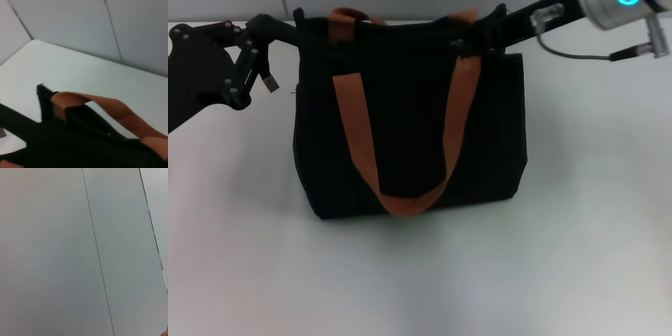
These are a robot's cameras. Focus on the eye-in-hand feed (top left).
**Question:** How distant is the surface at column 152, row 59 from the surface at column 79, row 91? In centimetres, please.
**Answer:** Approximately 19.2 cm.

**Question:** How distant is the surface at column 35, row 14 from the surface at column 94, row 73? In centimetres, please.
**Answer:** Approximately 27.8 cm.

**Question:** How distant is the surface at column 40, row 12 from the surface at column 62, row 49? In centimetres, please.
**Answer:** Approximately 12.4 cm.

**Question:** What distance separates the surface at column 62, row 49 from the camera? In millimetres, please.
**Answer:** Approximately 685 mm.

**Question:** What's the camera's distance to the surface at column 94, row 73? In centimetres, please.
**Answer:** Approximately 55.5 cm.

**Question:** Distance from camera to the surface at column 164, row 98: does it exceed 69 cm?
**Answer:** No.

